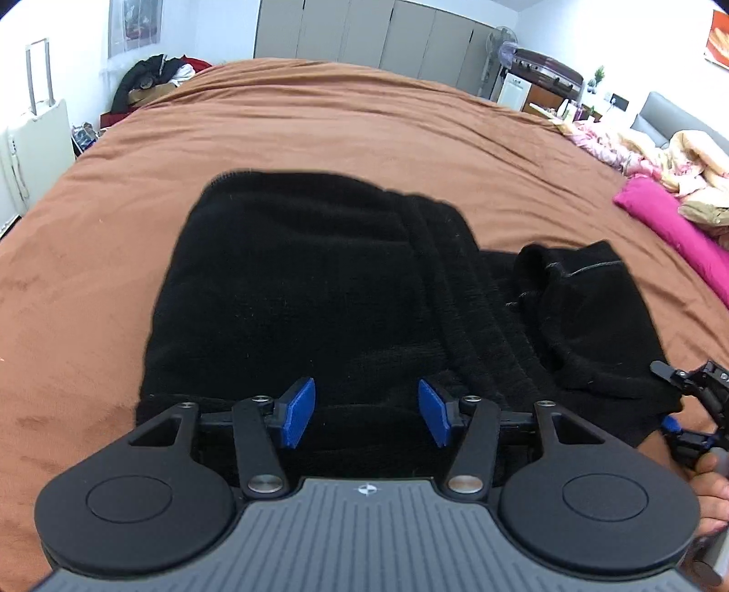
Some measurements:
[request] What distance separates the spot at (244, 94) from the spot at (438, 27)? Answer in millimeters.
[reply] 3170 mm
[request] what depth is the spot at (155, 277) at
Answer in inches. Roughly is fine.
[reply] 9 in
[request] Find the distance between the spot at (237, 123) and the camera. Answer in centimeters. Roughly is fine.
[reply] 49 cm
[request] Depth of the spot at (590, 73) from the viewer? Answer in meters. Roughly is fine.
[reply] 1.70 m
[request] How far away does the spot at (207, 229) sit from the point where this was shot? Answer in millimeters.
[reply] 170 mm
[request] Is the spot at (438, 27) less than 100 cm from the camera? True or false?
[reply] False
